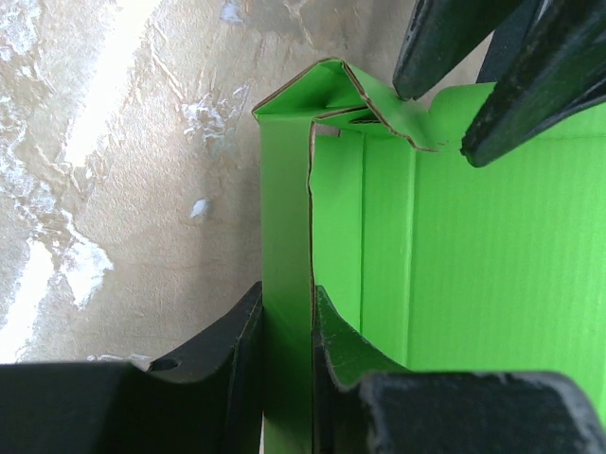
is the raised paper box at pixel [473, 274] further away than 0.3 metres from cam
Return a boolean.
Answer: false
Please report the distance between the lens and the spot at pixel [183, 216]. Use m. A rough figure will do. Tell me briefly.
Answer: Looks like 0.15 metres.
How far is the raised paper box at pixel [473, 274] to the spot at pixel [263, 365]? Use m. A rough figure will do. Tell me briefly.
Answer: Approximately 0.10 metres.
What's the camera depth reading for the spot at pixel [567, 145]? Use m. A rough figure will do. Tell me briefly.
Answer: It's roughly 0.14 metres from the lens.
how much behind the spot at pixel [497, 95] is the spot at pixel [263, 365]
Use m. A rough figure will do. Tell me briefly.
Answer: 0.02 metres behind.
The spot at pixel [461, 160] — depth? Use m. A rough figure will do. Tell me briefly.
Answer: Somewhere near 0.15 metres.
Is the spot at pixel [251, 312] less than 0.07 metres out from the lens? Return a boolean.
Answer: false
